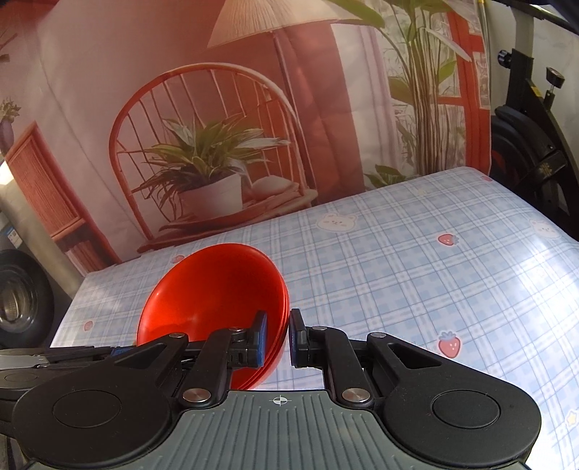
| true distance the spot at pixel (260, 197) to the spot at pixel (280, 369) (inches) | 16 |
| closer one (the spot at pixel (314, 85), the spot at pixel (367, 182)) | spot at pixel (314, 85) |
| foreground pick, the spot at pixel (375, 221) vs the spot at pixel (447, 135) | spot at pixel (375, 221) |
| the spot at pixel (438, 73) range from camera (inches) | 16 |
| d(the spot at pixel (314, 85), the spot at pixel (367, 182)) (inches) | 10 |
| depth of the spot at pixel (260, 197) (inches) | 23 |
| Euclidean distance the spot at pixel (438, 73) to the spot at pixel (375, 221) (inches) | 15 |
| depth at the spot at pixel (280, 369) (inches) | 11 |
